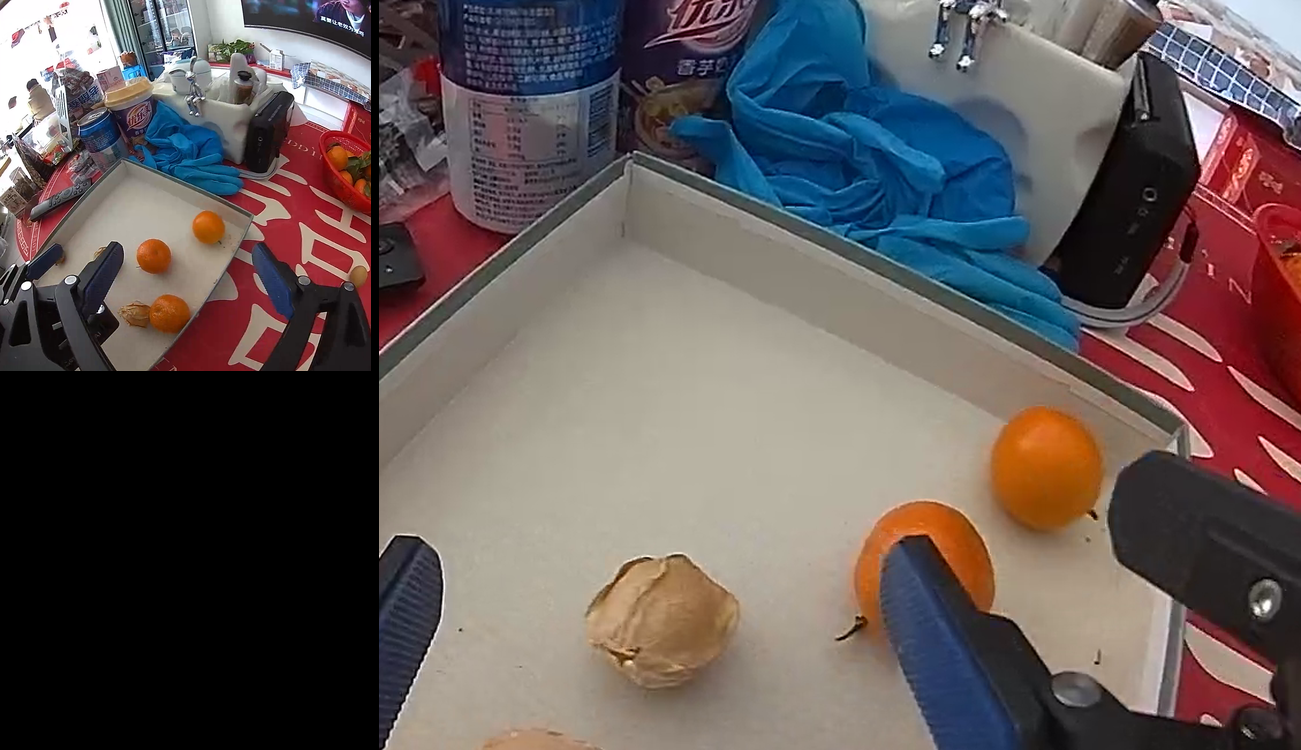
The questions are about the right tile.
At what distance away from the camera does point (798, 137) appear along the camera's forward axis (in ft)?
0.82

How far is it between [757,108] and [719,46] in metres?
0.03

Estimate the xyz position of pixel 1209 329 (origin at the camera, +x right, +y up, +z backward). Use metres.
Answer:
(0.195, 0.022, -0.332)

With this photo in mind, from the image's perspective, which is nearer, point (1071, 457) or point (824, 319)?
point (1071, 457)

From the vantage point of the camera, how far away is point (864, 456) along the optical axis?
0.21m

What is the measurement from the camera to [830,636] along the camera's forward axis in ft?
0.55

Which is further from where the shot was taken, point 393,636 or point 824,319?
point 824,319

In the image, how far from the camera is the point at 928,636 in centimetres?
10.0

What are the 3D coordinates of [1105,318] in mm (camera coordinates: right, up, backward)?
(117, 24, -294)

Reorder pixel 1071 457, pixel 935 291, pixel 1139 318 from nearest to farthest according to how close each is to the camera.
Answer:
pixel 1071 457
pixel 935 291
pixel 1139 318

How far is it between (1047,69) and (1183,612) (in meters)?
0.19

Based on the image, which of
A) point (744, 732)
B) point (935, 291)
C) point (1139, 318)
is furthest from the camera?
point (1139, 318)

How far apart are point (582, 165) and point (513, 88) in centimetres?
3.9

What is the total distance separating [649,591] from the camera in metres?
0.14

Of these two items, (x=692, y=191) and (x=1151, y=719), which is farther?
(x=692, y=191)

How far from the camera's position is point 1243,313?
35.9cm

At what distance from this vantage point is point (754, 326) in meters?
0.23

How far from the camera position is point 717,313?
229 mm

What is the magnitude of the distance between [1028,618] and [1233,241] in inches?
13.98

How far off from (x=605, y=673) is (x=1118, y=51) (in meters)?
0.27

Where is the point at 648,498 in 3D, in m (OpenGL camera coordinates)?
(-0.049, -0.033, -0.177)

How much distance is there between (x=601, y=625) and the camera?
0.419 ft

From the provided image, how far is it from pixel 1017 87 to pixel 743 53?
4.27 inches
